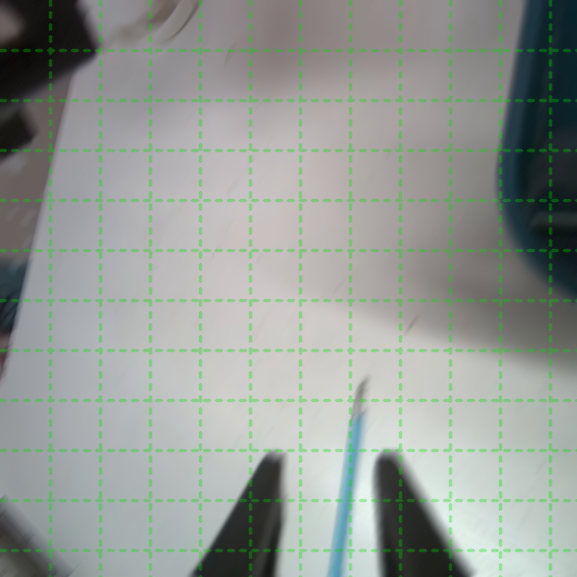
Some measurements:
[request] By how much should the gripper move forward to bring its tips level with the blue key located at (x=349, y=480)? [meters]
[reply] 0.060
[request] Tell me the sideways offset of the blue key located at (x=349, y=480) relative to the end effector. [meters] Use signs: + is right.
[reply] 0.014
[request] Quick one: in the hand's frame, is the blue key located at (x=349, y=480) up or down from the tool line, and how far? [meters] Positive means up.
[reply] -0.092
